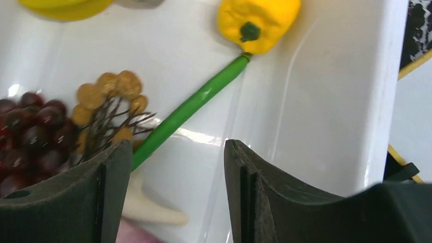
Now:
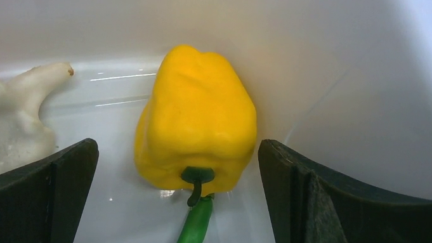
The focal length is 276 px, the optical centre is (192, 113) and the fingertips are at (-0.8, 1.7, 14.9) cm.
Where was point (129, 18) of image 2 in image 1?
out of view
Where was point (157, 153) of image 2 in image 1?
[237, 0]
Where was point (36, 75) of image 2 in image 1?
out of view
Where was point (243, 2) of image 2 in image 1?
out of view
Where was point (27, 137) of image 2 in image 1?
out of view
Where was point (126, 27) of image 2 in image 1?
out of view
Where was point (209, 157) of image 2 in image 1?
[263, 17]
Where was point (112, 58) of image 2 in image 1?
out of view
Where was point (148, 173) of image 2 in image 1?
[222, 19]
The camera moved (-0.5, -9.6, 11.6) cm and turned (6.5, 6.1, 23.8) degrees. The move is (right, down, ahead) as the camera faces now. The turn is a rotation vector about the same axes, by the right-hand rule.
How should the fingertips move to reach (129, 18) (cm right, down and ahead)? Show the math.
Same point in image 1: out of view, so can't triangulate
Depth ≈ 17.4 cm
Right of the camera = (x - centre x) * depth / focal length = (129 - 192) * 17.4 / 276 = -4.0 cm
Down from the camera = (y - centre y) * depth / focal length = (18 - 113) * 17.4 / 276 = -6.0 cm
From the fingertips = (right, down, depth) - fingertips = (-4.0, -6.0, 17.4) - (-0.8, 1.7, 14.9) = (-3.2, -7.7, 2.5) cm
Between the fingers? no
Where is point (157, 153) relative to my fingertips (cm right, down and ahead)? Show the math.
Same point in image 1: (237, 0)
Lens distortion: small
With the camera's turn undone = (237, 0) rotated by (-6.5, -6.1, -23.8) degrees = (166, 32)
Shift in y = 32 - 153 = -121 px
Pixels from centre = 32 - 113 = -81 px
Depth = (focal length * move down - pixels from centre * move ahead) / shift = (276 * (-9.6) - (-81) * 11.6) / (-121) = (-2649.6 - (-939.6)) / (-121) = -1710 / (-121) = 14.1 cm
Right of the camera = (x - centre x) * depth / focal length = (157 - 192) * 14.1 / 276 = -1.8 cm
Down from the camera = (y - centre y) * depth / focal length = (153 - 113) * 14.1 / 276 = 2.0 cm
From the fingertips = (right, down, depth) - fingertips = (-1.8, 2.0, 14.1) - (-0.8, 1.7, 14.9) = (-1.0, 0.3, -0.8) cm
Between the fingers? yes
